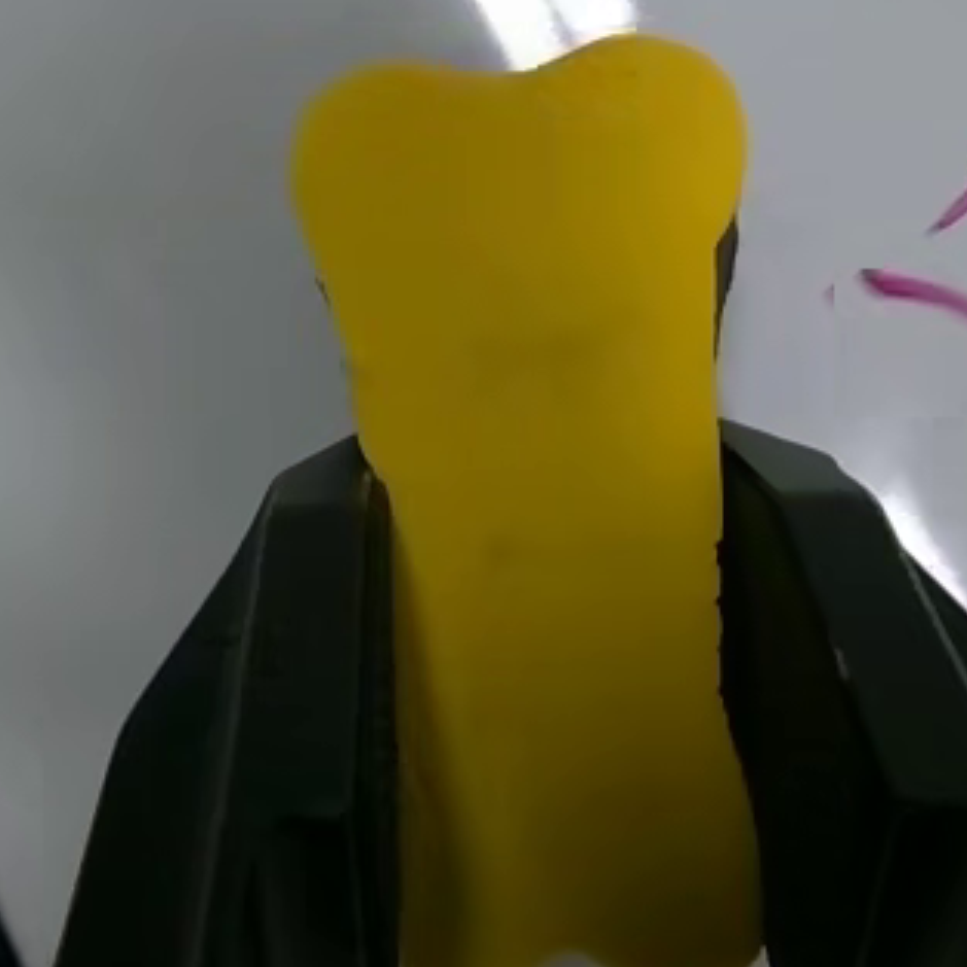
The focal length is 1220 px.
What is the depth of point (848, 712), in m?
0.065
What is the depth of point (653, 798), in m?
0.079
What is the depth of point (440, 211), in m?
0.085
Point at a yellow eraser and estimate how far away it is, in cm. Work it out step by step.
Position in the image: (511, 230)
Endpoints: (517, 74), (534, 964)
Span in pixels = √((534 - 517)² + (964 - 74)²) = 890 px
True span ≈ 6.2 cm
Distance from the camera = focal length · true span / span in pixels = 1220 · 6.2 / 890 = 8.5 cm
